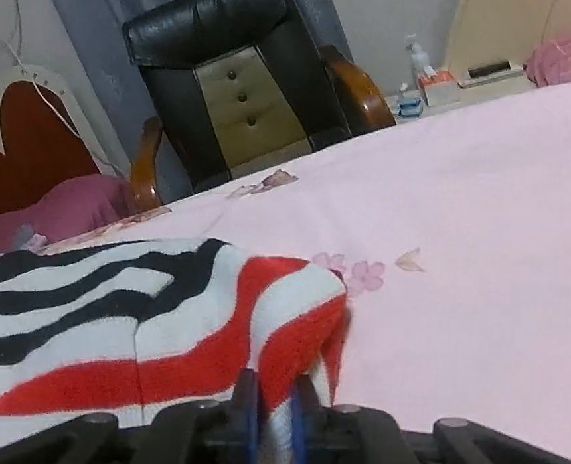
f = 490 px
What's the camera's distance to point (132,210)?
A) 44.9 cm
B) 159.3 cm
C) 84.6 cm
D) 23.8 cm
B
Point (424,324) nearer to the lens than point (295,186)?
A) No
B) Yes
B
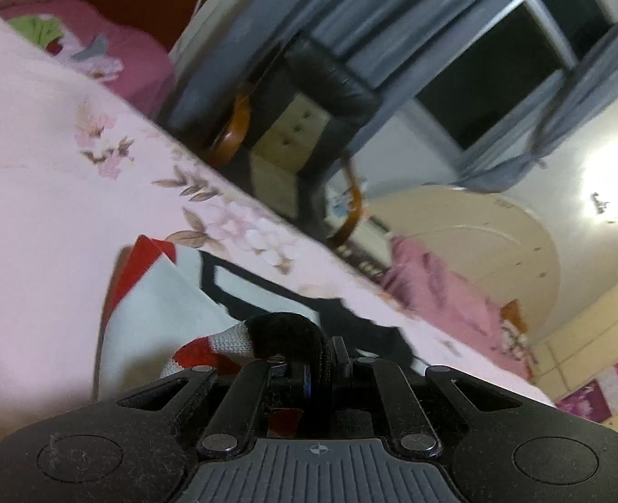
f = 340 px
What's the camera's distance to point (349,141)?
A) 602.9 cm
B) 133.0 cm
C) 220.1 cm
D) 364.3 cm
B
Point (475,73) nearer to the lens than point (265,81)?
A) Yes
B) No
B
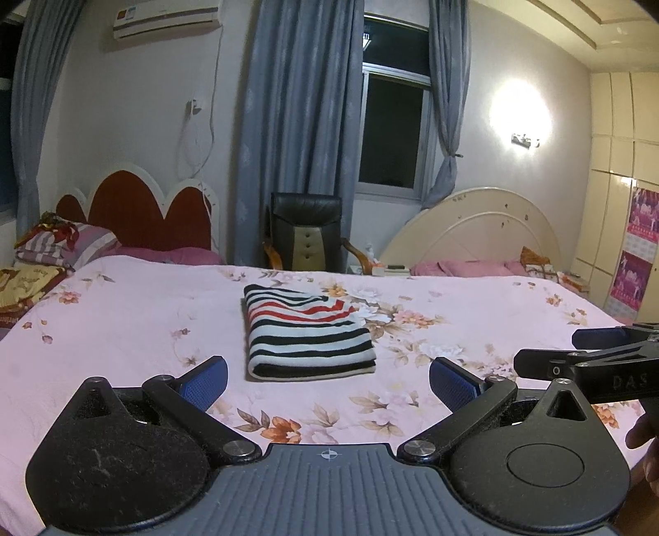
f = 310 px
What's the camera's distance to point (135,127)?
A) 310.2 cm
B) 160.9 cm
B
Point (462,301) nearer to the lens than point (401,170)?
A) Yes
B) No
A
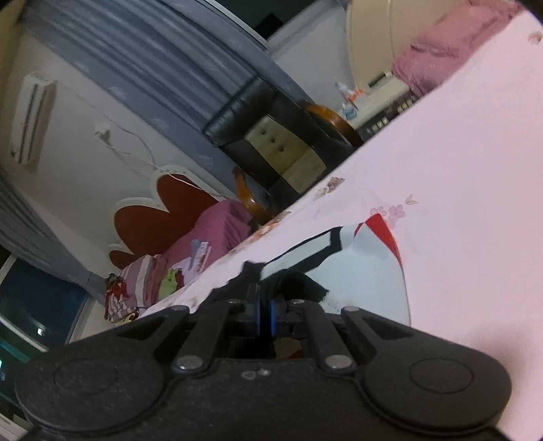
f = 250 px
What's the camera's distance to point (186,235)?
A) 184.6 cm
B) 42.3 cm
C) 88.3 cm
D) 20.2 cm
A
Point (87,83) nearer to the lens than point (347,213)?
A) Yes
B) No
B
